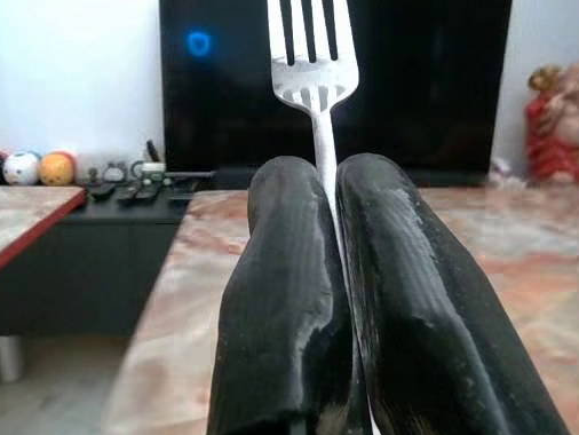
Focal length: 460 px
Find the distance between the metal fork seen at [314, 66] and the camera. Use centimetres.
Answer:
11.9 cm
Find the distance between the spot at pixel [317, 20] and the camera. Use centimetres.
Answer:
12.4 cm
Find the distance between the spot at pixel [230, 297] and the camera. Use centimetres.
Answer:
6.8 cm
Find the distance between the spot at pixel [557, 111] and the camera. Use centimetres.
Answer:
144.5 cm
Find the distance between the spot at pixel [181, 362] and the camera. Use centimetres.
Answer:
36.3 cm
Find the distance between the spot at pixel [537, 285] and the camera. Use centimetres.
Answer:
50.3 cm
